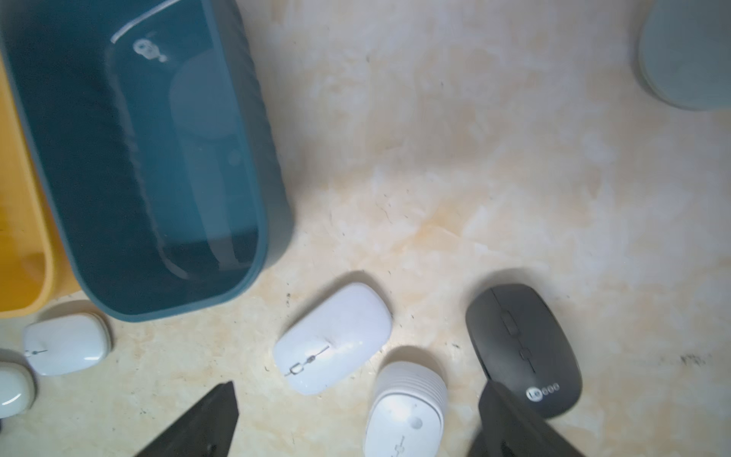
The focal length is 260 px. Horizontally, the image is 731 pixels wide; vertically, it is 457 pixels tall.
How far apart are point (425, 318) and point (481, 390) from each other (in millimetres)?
71

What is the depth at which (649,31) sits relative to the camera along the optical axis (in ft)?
0.52

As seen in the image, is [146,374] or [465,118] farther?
[146,374]

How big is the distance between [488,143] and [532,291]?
0.10 metres

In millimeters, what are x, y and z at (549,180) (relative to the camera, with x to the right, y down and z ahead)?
(133, -39, 180)

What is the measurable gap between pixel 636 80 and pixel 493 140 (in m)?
0.09

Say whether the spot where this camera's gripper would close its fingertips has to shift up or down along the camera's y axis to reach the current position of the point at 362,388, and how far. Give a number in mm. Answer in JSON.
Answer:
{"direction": "down", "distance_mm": 73}

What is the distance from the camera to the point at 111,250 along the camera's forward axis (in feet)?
0.67

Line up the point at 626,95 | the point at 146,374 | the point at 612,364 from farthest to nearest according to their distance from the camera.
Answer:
the point at 146,374, the point at 612,364, the point at 626,95

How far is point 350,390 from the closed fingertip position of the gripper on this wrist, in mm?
157

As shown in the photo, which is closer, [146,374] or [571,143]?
[571,143]

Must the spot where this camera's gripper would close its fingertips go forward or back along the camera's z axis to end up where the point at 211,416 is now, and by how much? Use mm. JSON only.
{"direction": "back", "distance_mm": 18}

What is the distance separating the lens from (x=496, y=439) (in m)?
0.08

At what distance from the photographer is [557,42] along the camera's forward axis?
169 millimetres

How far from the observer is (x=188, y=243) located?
0.24 m

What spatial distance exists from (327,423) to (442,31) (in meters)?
0.32

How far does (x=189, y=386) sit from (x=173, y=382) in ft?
0.06

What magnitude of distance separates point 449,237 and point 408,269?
0.129 feet

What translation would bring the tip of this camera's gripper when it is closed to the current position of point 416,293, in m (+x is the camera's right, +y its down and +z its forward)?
(0.045, -0.010, 0.113)

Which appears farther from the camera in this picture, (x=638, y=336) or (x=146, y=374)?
(x=146, y=374)

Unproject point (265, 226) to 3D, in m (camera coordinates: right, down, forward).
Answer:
(-0.057, -0.008, 0.153)

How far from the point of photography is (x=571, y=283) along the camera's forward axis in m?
0.19

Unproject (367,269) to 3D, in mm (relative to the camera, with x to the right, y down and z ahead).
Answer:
(6, 23, 213)

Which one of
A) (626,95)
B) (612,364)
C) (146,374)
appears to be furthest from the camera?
(146,374)

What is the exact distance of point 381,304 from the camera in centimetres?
20.4

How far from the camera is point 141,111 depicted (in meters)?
0.23

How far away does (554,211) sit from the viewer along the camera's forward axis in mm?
181
